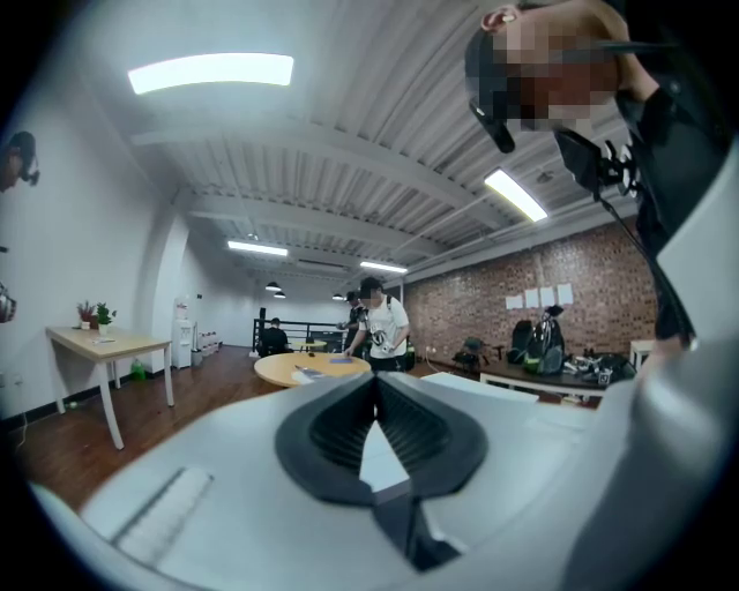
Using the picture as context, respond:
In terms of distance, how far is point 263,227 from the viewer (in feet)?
10.337

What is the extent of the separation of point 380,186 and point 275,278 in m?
3.841

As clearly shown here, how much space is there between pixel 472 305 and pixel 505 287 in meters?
0.731

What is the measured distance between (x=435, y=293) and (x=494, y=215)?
2270 millimetres

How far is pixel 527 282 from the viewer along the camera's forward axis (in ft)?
7.293

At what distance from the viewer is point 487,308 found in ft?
9.304

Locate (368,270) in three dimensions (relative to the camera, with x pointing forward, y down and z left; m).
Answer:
(4.965, -0.502, 0.001)

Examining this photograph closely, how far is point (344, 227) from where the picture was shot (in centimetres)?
280.6

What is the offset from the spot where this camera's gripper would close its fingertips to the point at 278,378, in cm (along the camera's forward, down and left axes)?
(85.6, 52.2, 58.2)

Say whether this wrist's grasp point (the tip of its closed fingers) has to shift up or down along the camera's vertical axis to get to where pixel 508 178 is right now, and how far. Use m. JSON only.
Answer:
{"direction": "up", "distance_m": 0.972}

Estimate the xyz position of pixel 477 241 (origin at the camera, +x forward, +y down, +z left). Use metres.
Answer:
(2.657, -0.795, -1.860)

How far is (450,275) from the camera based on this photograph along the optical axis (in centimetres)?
373.3

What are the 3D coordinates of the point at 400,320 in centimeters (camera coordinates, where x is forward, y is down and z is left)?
(149.3, 28.3, -27.2)

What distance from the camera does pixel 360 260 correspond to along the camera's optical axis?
187.28 inches

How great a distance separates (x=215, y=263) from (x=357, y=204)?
3.563 metres

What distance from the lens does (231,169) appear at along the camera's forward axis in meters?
1.533

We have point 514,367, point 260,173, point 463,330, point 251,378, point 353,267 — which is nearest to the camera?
point 514,367

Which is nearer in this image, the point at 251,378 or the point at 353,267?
the point at 251,378

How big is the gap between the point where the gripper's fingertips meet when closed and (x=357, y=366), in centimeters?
139.1

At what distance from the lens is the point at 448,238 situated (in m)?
3.431

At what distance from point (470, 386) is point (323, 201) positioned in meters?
2.770

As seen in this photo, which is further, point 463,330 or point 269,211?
point 463,330

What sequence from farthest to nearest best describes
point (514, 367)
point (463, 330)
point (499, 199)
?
point (463, 330) → point (499, 199) → point (514, 367)

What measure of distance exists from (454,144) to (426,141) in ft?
0.969

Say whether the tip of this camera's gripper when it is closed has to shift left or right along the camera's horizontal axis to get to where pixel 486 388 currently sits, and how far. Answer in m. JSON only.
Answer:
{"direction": "right", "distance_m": 0.289}

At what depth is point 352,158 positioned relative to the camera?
1394 millimetres

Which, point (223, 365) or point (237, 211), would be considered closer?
point (237, 211)
